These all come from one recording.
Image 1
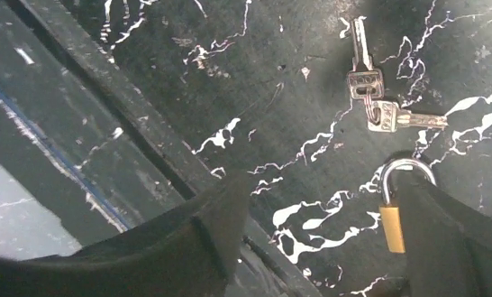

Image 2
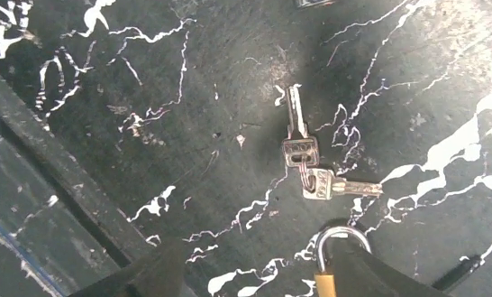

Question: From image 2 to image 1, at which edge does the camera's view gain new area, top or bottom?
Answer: bottom

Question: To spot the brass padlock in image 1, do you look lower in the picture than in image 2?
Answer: no

